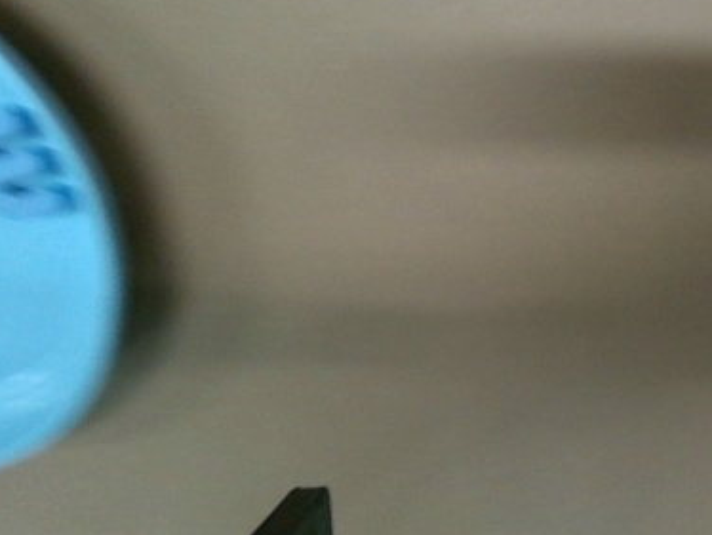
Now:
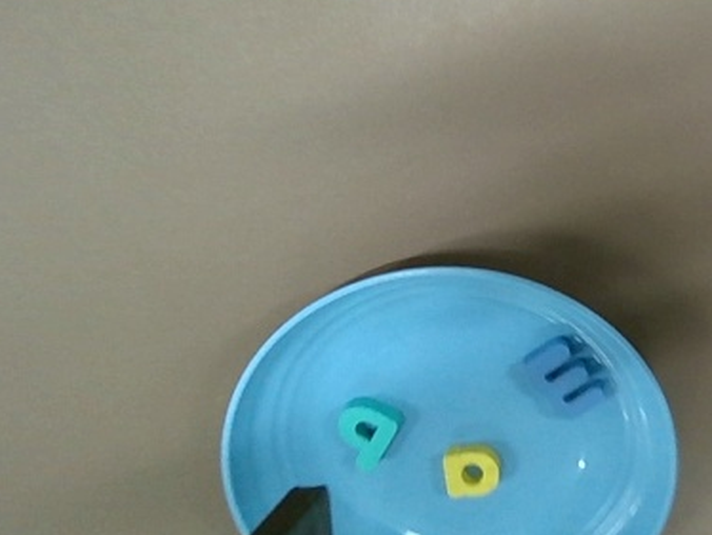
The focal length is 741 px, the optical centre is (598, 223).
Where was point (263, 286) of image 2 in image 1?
out of view
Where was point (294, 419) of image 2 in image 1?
out of view
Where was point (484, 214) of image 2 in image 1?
out of view
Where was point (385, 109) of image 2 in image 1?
out of view
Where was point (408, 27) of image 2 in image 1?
out of view
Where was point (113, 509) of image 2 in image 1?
out of view
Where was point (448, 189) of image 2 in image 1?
out of view
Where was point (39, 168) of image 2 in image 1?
out of view
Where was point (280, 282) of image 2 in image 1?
out of view
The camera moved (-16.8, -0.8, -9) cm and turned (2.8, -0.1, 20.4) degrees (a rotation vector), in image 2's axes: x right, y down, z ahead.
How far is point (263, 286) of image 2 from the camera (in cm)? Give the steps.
Same point in image 1: out of view, so can't triangulate
Depth ≈ 31.9 cm
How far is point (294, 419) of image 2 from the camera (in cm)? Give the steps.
Same point in image 1: out of view, so can't triangulate
Depth ≈ 32.7 cm
